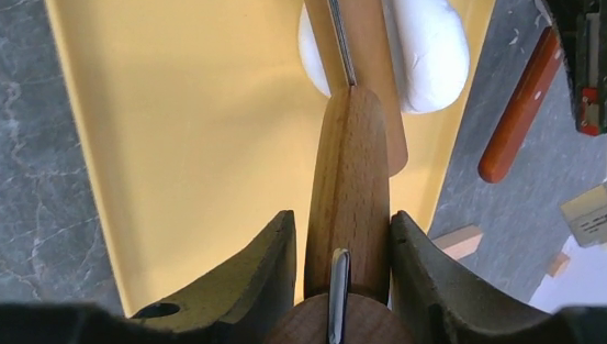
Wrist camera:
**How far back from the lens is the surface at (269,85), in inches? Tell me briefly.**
Measured from the camera, the surface at (269,85) is 8.8 in away.

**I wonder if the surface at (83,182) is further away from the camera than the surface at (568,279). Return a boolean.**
false

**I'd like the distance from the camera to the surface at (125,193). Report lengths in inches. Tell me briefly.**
The surface at (125,193) is at a depth of 8.5 in.

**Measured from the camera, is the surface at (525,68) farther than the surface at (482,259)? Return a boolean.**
false

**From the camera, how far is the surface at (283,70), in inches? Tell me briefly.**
The surface at (283,70) lies at roughly 8.9 in from the camera.

